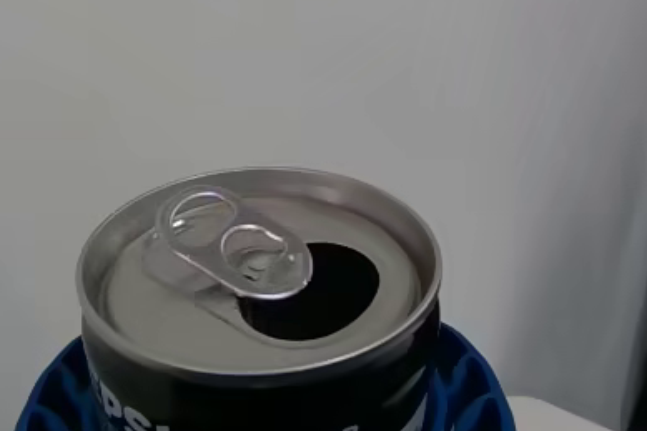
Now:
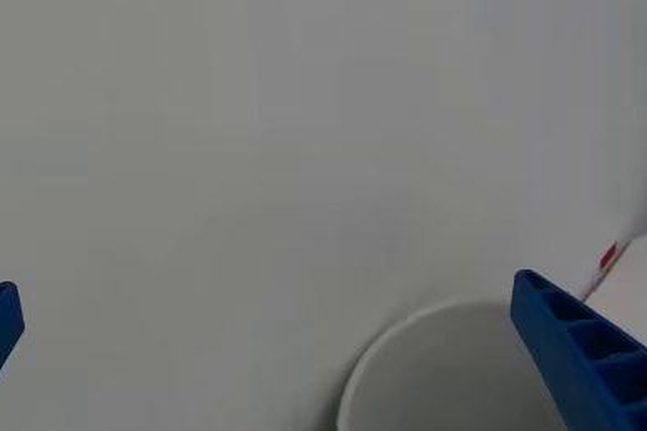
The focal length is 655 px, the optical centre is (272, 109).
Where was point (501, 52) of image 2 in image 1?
[309, 145]
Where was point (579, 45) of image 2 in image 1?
[421, 152]
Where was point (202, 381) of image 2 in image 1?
out of view
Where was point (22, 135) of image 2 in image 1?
out of view
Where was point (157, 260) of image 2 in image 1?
out of view
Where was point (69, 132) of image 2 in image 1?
out of view
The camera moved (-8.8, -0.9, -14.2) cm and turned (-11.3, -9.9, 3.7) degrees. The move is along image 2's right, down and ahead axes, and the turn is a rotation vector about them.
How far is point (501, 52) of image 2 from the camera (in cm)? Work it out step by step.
In image 1: (309, 145)
Lens distortion: small
Corrected for the turn = (309, 145) rotated by (11.3, 9.9, -3.7) degrees = (424, 8)
Parallax in x = 424 - 501 = -77 px
Pixels from centre = 424 - 272 = 152 px
Depth = (focal length * move right - pixels from centre * move ahead) / parallax = (655 * (-8.8) - 152 * (-14.2)) / (-77) = (-5764 - (-2158.4)) / (-77) = -3605.6 / (-77) = 46.8 cm
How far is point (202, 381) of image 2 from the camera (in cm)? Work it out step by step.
In image 1: out of view, so can't triangulate
Depth by eye ~ 33.8 cm
